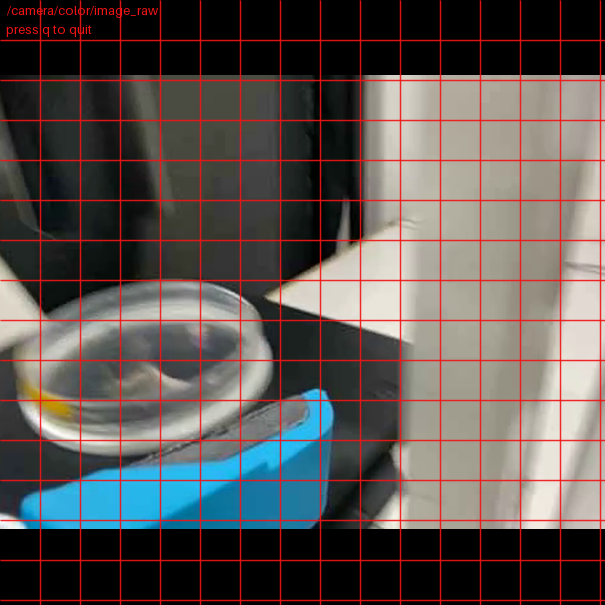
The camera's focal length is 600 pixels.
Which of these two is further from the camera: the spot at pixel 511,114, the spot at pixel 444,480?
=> The spot at pixel 444,480.
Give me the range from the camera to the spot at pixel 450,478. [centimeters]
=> Roughly 15.2 centimetres.
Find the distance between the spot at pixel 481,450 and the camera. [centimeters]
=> 14.4 centimetres from the camera.
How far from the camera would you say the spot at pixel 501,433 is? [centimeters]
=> About 14.1 centimetres.
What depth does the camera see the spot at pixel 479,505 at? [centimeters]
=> The depth is 15.1 centimetres.
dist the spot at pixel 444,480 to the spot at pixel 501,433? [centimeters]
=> About 2.3 centimetres, straight-line.
